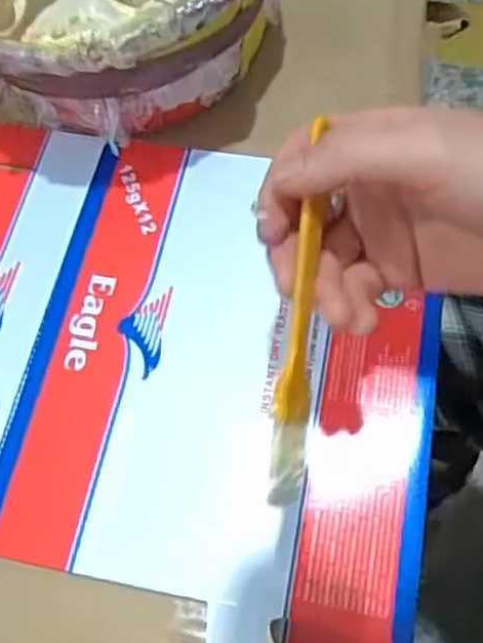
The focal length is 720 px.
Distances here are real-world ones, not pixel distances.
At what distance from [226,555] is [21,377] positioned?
136 mm

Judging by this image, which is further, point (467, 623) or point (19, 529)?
point (467, 623)

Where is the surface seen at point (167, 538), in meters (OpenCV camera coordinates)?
(-0.034, 0.099, 0.343)

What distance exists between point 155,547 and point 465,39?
1284mm

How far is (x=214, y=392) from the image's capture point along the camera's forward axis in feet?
1.19

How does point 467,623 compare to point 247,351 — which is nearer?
point 247,351

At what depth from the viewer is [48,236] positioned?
1.330 ft

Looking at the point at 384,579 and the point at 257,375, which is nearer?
the point at 384,579

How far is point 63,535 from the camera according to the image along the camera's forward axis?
1.138ft

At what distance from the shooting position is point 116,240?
0.41 m

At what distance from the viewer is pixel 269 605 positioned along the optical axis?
0.33m

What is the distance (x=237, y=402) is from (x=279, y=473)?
108mm

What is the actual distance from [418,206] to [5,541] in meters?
0.24

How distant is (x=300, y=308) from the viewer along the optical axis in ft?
0.86

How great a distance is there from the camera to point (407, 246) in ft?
0.92

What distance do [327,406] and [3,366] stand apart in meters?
0.17

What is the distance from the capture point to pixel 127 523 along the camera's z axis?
346 mm

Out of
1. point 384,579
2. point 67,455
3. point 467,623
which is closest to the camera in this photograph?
point 384,579

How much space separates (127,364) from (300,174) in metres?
0.16

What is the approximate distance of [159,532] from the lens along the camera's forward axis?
0.34 metres

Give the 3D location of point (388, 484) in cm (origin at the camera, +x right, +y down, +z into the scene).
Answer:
(6.7, 7.4, 33.9)

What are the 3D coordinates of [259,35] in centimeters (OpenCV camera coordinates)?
(1.1, -17.4, 42.4)

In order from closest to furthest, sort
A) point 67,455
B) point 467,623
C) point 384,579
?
point 384,579, point 67,455, point 467,623
